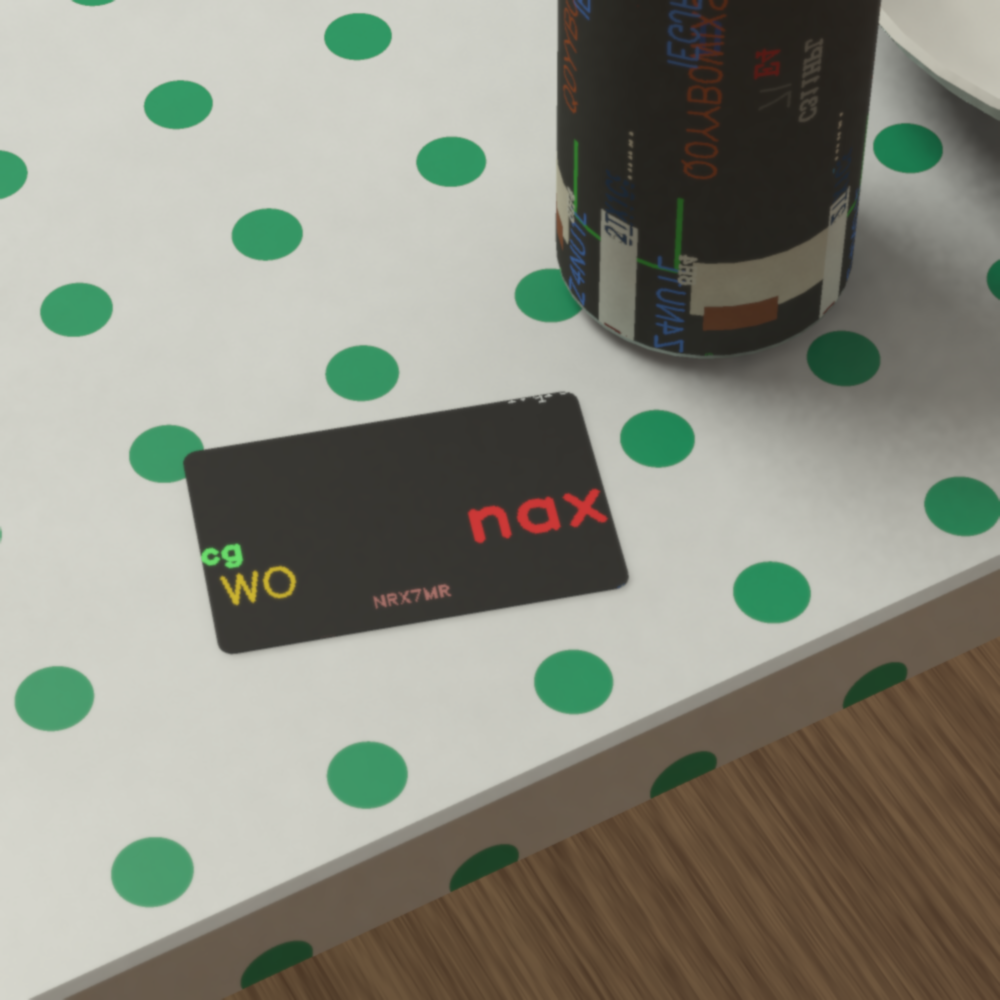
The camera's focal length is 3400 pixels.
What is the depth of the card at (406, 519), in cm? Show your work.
Physical span ≈ 8.6 cm
Endpoints: (200, 555), (603, 486)
Span in the image = sqrt((603 - 200)^2 + (555 - 486)^2) = 409 px
Depth = focal length * physical span / span in the image = 3400 * 8.6 / 409 = 71.5 cm
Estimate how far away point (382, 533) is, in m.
0.710
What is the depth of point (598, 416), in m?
0.730
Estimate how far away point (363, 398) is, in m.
0.734
